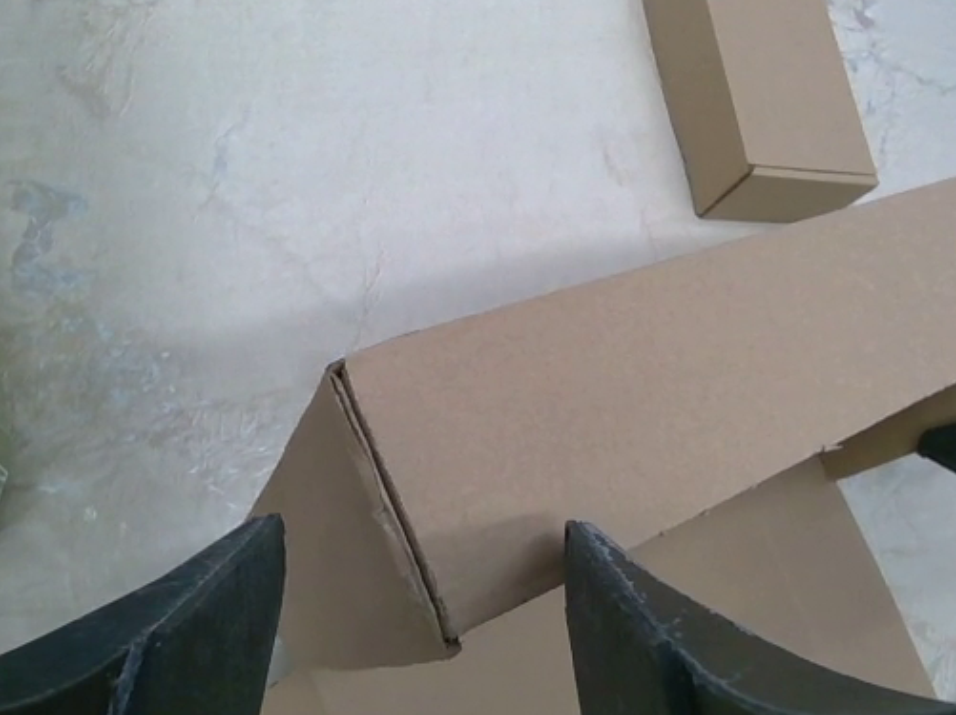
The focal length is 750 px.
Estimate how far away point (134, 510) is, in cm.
31.3
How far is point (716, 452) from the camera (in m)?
0.180
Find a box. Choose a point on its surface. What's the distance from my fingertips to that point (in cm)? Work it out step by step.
Where the fingertips would meet: at (421, 535), depth ≈ 14.8 cm
Box: at (762, 109), depth ≈ 41.8 cm
Ahead = object depth - fingertip depth = 41.8 - 14.8 = 27.0 cm
Right of the fingertips ≈ 17.8 cm
Down from the fingertips ≈ -19.6 cm
Total distance = √(ahead² + right² + down²) = √(27.0² + 17.8² + (-19.6)²) = 37.8 cm
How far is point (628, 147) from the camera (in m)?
0.448
